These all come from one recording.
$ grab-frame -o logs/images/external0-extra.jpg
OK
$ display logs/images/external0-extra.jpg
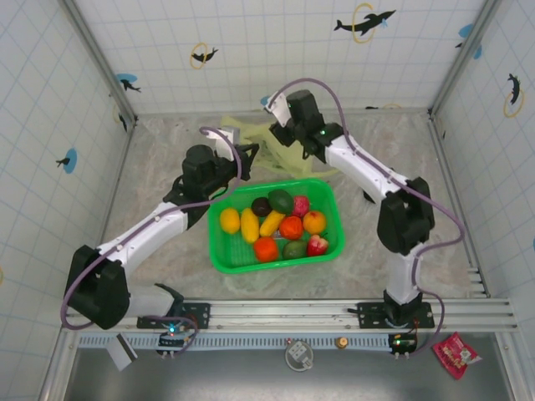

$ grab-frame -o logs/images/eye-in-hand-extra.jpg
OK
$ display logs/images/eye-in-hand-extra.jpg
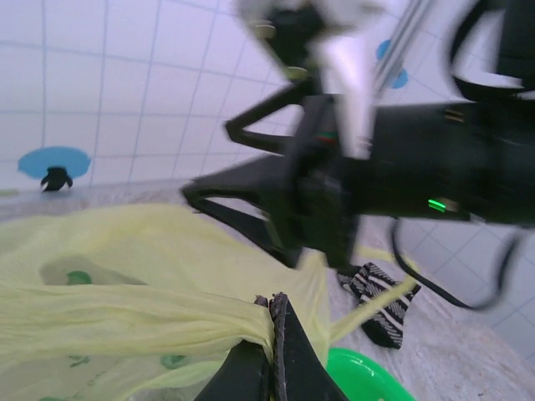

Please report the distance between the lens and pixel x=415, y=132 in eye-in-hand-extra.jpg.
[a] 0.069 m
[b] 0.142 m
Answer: b
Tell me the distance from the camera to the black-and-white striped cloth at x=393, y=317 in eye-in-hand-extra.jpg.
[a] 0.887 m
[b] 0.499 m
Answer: b
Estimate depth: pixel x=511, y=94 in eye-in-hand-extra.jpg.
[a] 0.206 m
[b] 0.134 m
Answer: b
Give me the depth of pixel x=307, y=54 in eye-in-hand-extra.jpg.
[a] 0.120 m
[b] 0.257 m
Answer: a
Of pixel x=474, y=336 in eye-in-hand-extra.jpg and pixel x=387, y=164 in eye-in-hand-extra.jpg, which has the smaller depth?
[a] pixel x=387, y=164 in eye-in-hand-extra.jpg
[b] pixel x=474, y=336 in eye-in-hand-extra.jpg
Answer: a
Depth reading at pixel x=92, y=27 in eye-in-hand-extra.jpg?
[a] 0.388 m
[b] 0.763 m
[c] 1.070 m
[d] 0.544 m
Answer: a
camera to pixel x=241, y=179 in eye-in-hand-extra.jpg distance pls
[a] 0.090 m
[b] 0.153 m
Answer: b
